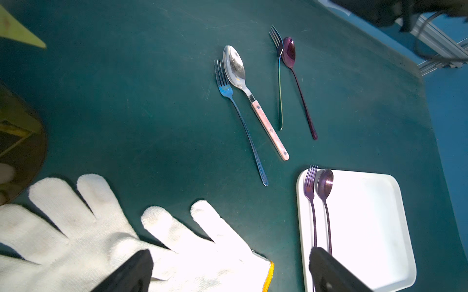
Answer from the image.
For a straight-on approach to the white glove at (202, 265), shift the end effector 4 centimetres left and 13 centimetres down.
The fingertips would draw level with the white glove at (202, 265) after a forward move of 7 centimetres.
The TCP must translate sideways to align with the white tray at (371, 242), by 29 centimetres right.
Relative to the gripper, the blue fork at (221, 78) is on the left.
